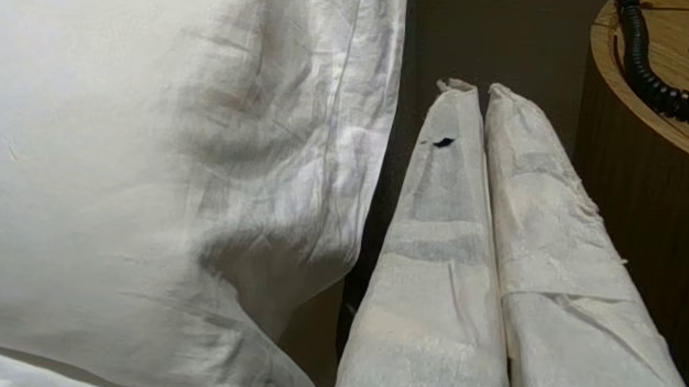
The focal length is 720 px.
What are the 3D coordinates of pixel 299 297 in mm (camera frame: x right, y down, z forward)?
(-22, 54, 384)

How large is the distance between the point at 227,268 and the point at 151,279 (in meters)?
0.04

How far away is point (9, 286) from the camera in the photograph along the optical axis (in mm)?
287

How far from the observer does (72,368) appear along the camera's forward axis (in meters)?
0.29

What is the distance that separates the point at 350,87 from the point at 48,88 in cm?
18.0

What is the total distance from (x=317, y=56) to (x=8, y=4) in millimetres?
168

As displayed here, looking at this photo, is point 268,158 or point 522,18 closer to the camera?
point 268,158

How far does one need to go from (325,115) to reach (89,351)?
0.19 meters

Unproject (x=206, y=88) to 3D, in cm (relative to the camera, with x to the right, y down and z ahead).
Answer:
(-6.2, -4.9, 33.5)

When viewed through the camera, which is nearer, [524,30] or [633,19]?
[633,19]

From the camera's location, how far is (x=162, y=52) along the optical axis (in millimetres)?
336

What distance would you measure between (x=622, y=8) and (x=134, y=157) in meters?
0.37

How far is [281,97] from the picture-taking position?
1.300ft

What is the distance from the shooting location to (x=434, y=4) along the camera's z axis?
76.9 cm

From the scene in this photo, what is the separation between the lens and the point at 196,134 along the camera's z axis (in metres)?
0.32

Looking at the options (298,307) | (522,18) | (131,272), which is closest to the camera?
(131,272)

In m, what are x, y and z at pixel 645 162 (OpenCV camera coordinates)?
(0.176, -0.018, 0.400)

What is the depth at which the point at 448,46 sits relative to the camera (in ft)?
2.63

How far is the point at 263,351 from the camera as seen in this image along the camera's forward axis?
32.3 cm

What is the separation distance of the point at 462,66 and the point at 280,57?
44.9 centimetres

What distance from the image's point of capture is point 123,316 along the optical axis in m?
0.28

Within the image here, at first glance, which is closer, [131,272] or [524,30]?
[131,272]

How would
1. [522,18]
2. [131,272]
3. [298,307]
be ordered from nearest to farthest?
[131,272], [298,307], [522,18]
